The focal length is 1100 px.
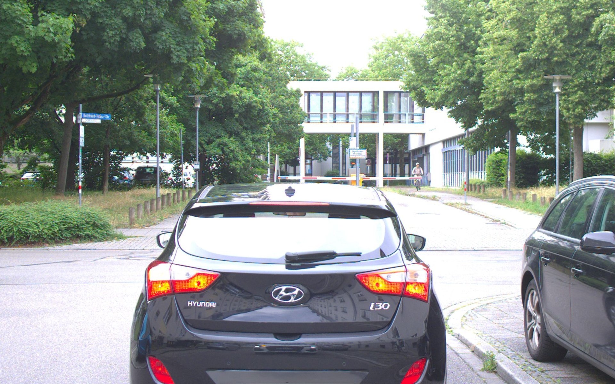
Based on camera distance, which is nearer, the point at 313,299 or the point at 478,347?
the point at 313,299

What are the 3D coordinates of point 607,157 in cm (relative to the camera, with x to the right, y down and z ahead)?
(1493, -150, 5423)

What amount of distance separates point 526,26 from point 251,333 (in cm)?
3929

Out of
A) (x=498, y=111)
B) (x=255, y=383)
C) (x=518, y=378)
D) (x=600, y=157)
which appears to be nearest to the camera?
(x=255, y=383)

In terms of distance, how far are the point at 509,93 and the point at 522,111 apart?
3.95 metres

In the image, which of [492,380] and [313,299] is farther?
[492,380]

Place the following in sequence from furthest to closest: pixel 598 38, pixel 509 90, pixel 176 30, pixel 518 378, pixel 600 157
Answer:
pixel 600 157 → pixel 509 90 → pixel 598 38 → pixel 176 30 → pixel 518 378

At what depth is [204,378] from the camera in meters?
5.58

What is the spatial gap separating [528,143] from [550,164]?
2.58 meters

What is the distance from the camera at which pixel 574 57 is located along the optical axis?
41.6 m

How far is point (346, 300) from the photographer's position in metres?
5.62

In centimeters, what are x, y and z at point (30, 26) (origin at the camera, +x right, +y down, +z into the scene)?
(-656, -384, 2623)

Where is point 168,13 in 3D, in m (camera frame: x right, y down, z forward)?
(-3.61, -4.59, 28.98)

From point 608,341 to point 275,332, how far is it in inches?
92.3

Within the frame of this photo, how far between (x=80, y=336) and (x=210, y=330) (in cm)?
525

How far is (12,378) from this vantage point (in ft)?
27.4

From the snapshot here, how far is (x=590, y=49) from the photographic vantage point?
4175cm

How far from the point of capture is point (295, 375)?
5551 millimetres

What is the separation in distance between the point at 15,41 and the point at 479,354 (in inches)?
787

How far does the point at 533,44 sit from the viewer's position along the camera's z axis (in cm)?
4304

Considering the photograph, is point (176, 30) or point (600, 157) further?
point (600, 157)

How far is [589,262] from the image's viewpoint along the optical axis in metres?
7.07

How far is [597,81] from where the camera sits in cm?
4152
